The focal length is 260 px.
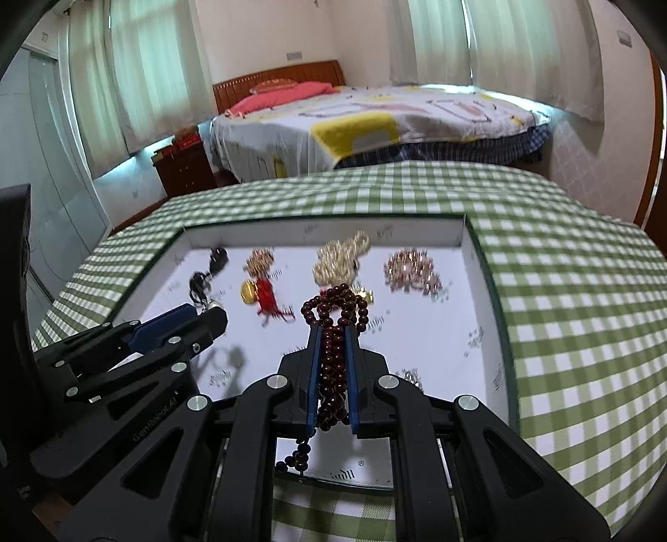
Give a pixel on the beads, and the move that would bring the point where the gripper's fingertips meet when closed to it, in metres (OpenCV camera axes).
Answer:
(334, 359), offset (-0.001, 0.006, -0.015)

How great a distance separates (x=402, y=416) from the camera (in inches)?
2.42

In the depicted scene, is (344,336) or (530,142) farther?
(530,142)

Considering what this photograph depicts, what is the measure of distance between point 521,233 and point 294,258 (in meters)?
0.250

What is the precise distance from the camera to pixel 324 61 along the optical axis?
207.5cm

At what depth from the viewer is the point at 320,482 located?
0.103 metres

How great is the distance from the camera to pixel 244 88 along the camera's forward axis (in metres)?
1.857

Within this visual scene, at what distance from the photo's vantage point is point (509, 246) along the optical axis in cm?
21.7

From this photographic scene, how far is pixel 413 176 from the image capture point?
40.1 cm

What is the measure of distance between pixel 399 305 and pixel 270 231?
0.503ft

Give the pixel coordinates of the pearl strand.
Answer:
(340,261)

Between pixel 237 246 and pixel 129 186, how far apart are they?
246.5 centimetres

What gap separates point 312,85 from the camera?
5.887 ft

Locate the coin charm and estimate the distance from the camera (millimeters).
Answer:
(249, 290), 216 millimeters

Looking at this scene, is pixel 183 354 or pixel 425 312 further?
pixel 425 312

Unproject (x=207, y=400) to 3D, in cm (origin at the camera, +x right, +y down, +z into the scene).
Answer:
(-3.9, 4.1, 6.5)

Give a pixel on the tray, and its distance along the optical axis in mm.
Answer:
[484, 267], 160 mm

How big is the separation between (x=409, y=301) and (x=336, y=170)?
36.6 centimetres

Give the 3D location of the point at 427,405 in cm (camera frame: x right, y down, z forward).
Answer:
(2.8, 4.1, 6.5)

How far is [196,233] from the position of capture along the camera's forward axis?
28.9 cm
